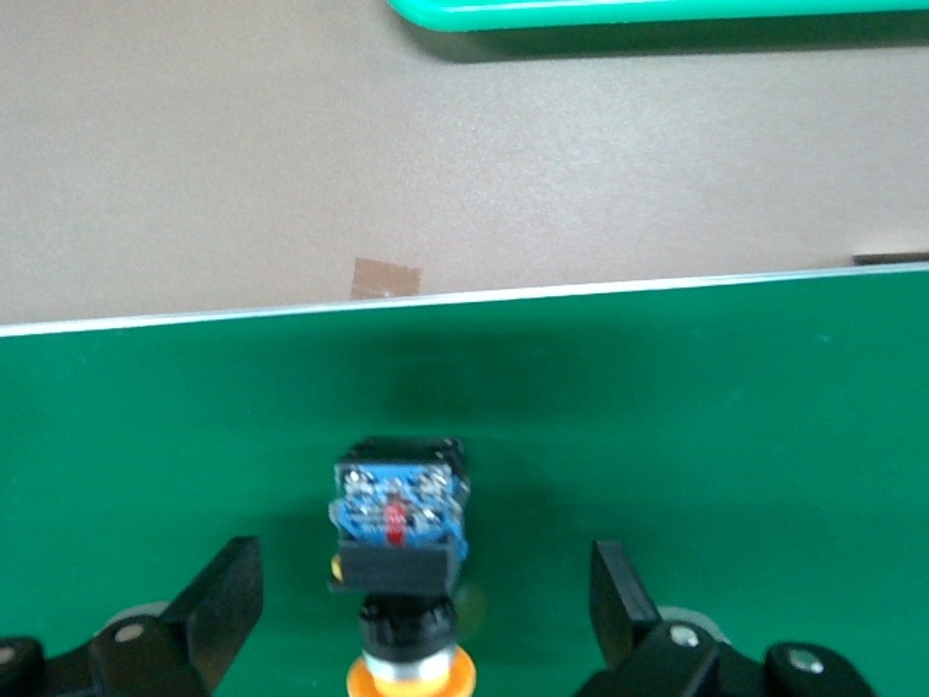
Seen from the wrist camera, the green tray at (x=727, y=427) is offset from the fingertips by 8.8 centimeters to the right.
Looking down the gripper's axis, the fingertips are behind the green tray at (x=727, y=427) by 0.5 centimeters.
